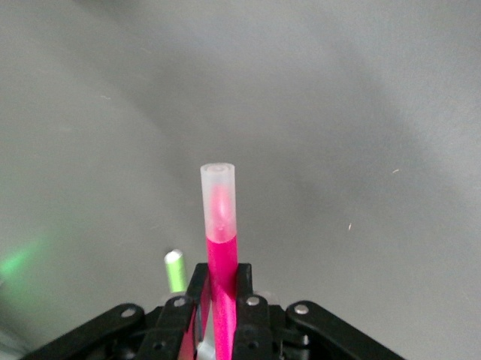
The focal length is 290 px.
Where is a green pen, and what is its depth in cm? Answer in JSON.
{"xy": [173, 270], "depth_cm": 38.6}
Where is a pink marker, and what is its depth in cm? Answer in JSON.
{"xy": [221, 240], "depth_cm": 14.4}
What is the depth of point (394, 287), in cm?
33.1
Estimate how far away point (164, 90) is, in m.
0.270
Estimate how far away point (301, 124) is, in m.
0.258
